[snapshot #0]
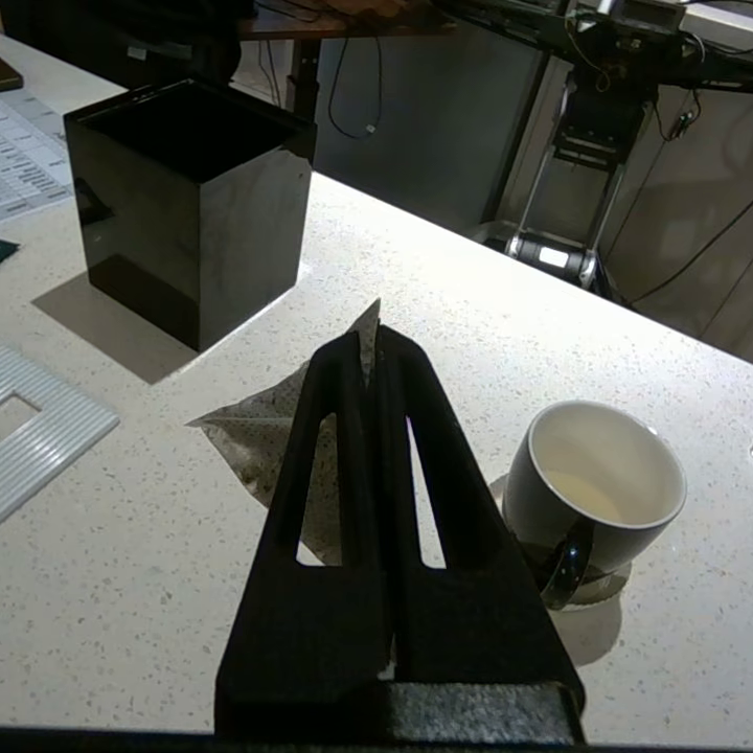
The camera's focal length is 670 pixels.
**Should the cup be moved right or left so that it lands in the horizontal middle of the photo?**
Left.

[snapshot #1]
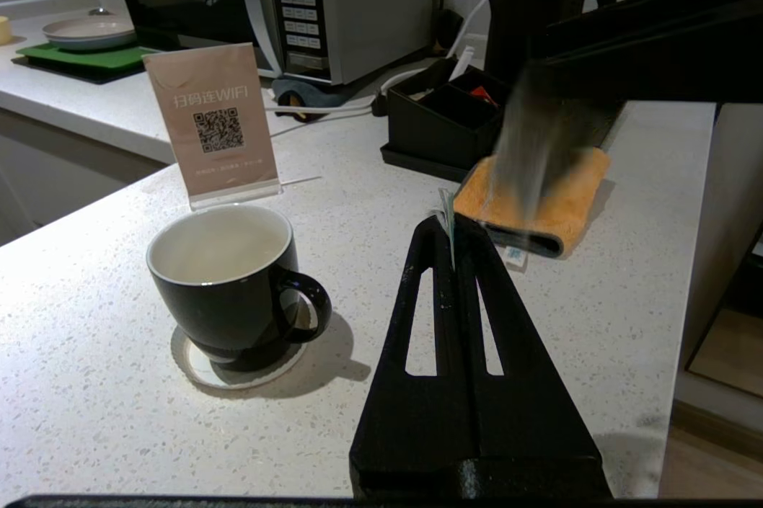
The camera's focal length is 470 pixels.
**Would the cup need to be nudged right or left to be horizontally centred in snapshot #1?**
Right.

